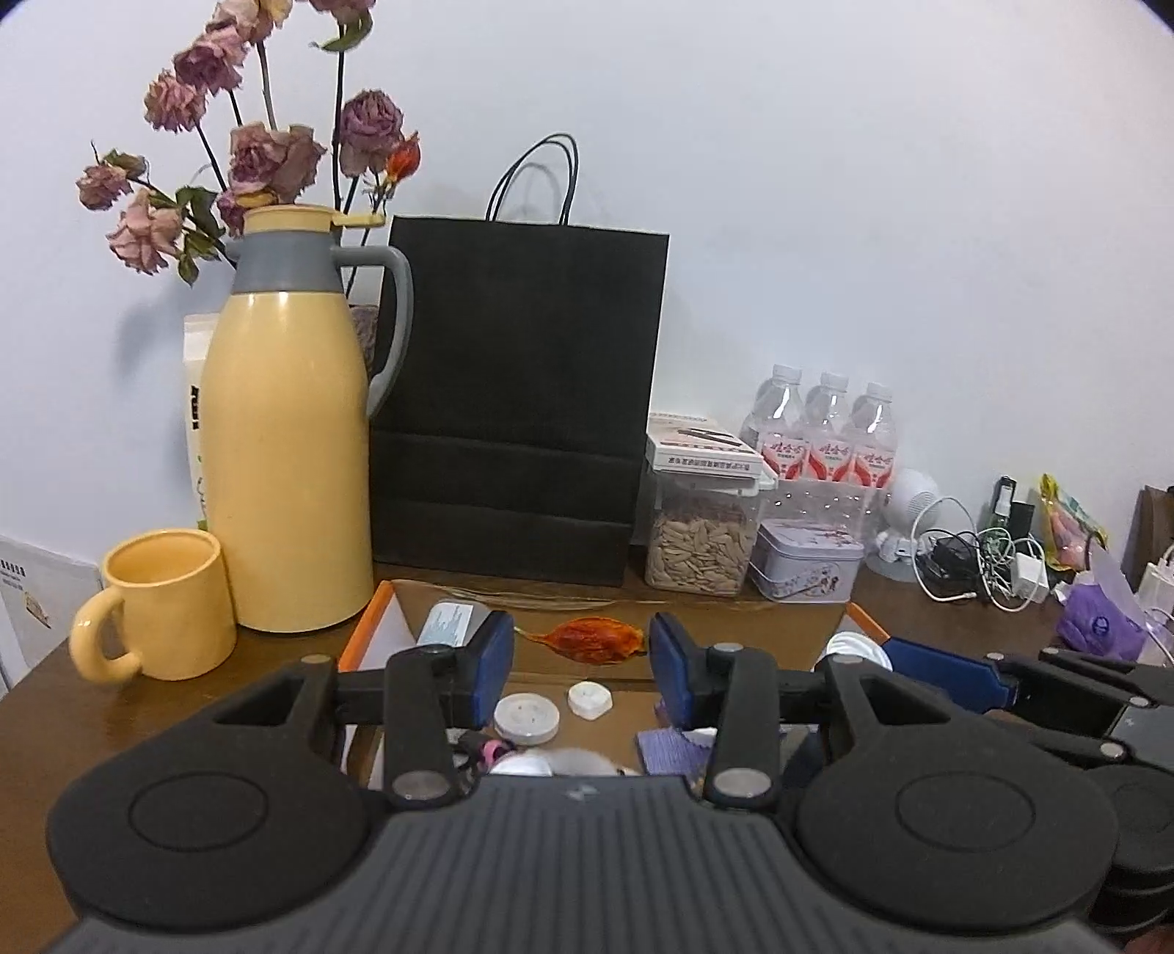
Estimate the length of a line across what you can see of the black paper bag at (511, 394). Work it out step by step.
Physical size: about 32.3 cm
Opposite edges: (490, 574), (531, 224)
Apparent size = sqrt((531 - 490)^2 + (574 - 224)^2) = 352 px
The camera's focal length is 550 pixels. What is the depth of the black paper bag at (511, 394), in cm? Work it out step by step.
Depth = focal length * physical size / apparent size = 550 * 32.3 / 352 = 50.5 cm
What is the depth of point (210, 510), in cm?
33.9
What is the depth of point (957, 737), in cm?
5.9
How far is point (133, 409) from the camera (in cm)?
55.9
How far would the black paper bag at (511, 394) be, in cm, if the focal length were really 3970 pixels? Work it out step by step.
Depth = focal length * physical size / apparent size = 3970 * 32.3 / 352 = 364.3 cm
